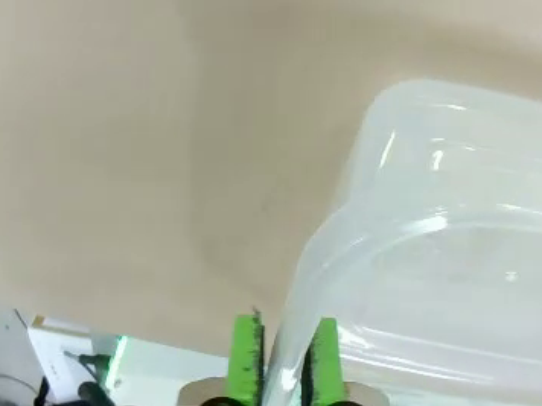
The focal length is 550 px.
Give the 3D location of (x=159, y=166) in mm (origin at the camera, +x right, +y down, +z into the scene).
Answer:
(-47, -15, 227)

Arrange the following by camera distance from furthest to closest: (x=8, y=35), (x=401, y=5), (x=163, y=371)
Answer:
(x=163, y=371)
(x=8, y=35)
(x=401, y=5)

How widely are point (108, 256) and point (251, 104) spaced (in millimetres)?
114

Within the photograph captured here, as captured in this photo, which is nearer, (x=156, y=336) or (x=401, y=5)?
(x=401, y=5)

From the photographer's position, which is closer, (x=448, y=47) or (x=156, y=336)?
(x=448, y=47)

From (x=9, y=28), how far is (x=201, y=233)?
12.2 centimetres

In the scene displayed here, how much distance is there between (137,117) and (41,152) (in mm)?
53

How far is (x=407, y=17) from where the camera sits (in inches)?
6.92

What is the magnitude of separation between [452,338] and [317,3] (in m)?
0.175

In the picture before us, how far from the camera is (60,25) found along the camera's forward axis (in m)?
0.192

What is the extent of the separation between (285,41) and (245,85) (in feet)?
0.076

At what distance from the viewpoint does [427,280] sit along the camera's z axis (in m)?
0.239

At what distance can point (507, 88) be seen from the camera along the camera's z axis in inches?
7.26

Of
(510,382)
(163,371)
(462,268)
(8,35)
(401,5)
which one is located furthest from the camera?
(163,371)

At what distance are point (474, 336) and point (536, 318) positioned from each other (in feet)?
0.108

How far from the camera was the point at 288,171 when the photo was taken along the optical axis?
22.0 centimetres

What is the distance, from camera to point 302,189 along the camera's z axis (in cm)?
22.5

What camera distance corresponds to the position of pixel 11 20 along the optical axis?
7.57 inches

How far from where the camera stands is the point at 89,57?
19.9 centimetres

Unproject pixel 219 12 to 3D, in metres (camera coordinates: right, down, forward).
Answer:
(-0.017, -0.066, 0.184)

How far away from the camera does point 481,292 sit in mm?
240

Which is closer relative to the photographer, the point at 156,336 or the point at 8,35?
the point at 8,35

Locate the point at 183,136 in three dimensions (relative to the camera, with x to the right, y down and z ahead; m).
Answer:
(-0.035, -0.027, 0.217)
